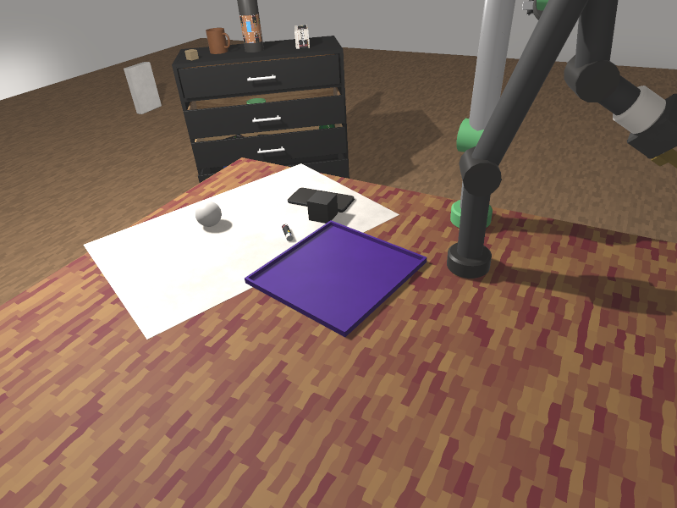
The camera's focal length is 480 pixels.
Operator: Verify: the tray at pixel <337, 275> has smaller depth from the camera than the ball at pixel <208, 213>. Answer yes or no.
Robot: yes
Operator: How far into the scene is the block at pixel <322, 207>, counting from the camera (inches)?
Robot: 40.8 inches or so.
Operator: closer to camera: the point at <325, 269> or the point at <335, 199>?
Robot: Closer: the point at <325, 269>
Operator: depth of the point at <205, 84> relative to the point at <460, 164>, how much more
Measure in inches.
Robot: The point at <205, 84> is 54.1 inches farther back.
Operator: Estimate how far from the lens the point at <321, 286> is. Measure in inches.
Robot: 34.5 inches.
Operator: Give me the range from the camera to the point at <320, 175>. Measure in inches.
Robot: About 49.4 inches.
Operator: Distance of the ball at pixel <208, 213> relative to the block at pixel <322, 207> (inches)?
Robot: They're about 9.7 inches apart.
